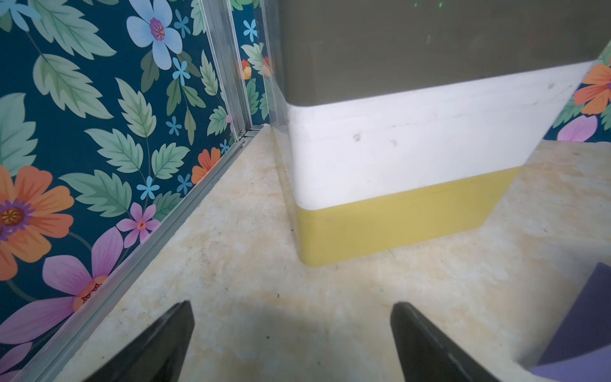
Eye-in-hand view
Query: Could you estimate how far the spot at pixel [379, 18] is from the camera? Tell me briefly.
Result: 0.090 m or so.
Query: Could you estimate how far the spot at pixel [108, 40] is from the camera? Tell me briefly.
Result: 0.243 m or so.
Query: Could you estimate how far the spot at pixel [496, 353] is from the camera? Tell me briefly.
Result: 0.154 m or so.
Query: Could you estimate how far the spot at pixel [93, 76] is from the camera? Tell me briefly.
Result: 0.235 m or so.
Query: Could you estimate how far the spot at pixel [115, 146] is from the camera? Tell me briefly.
Result: 0.263 m or so.
